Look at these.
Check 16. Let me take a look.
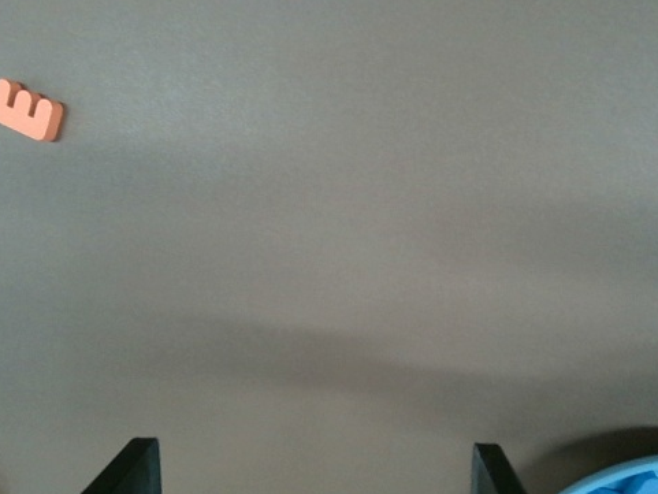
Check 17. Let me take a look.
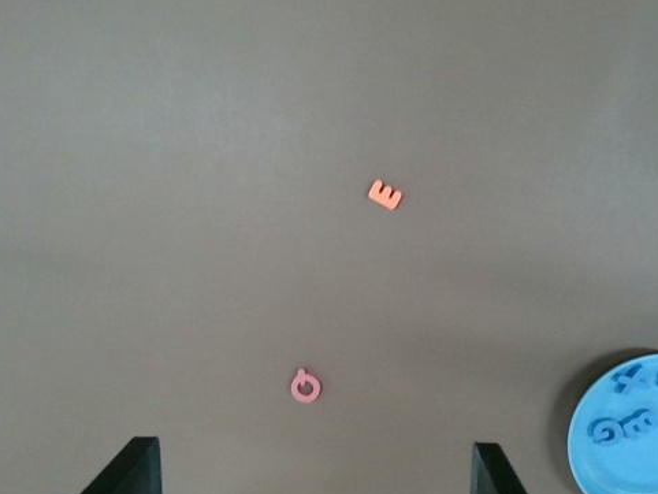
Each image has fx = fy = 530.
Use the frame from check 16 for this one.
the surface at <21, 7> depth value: 10.2 in.
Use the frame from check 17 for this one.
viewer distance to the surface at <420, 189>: 22.2 in.
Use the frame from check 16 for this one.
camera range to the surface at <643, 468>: 8.5 in.
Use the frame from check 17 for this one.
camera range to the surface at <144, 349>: 23.9 in.
